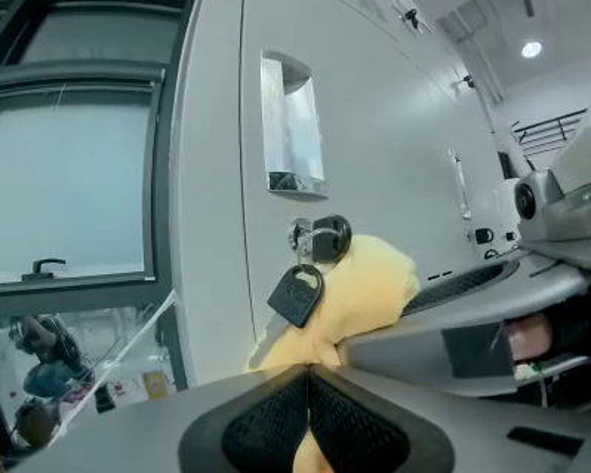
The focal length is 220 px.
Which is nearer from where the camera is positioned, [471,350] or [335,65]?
[471,350]

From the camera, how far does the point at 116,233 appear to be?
671 mm

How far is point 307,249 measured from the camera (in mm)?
123

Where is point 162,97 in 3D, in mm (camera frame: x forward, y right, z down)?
(754, -529, -559)

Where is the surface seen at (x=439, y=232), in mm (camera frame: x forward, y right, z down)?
(223, 160, -7)

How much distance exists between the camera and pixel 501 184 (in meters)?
0.535

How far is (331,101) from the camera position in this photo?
0.160 meters

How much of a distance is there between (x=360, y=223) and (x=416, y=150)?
142 millimetres

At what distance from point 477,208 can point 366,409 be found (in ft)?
1.361

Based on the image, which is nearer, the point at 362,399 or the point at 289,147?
the point at 362,399

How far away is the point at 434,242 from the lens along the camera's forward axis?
213 millimetres

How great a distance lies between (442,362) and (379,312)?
3.4 cm

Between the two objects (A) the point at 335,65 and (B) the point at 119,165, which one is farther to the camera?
(B) the point at 119,165

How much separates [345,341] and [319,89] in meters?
0.172

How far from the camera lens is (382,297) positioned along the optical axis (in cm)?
9.2

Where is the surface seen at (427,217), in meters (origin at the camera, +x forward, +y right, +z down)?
(0.211, 0.136, -0.022)

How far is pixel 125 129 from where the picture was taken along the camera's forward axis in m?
0.727

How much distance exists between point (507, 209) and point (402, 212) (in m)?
0.675

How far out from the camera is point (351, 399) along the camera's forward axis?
0.069 m

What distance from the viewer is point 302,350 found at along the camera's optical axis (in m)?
0.098

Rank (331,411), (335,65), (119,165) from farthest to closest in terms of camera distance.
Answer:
(119,165)
(335,65)
(331,411)

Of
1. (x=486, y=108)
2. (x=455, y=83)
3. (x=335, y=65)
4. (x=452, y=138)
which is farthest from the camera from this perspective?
(x=486, y=108)

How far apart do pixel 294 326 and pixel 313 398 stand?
0.037 metres
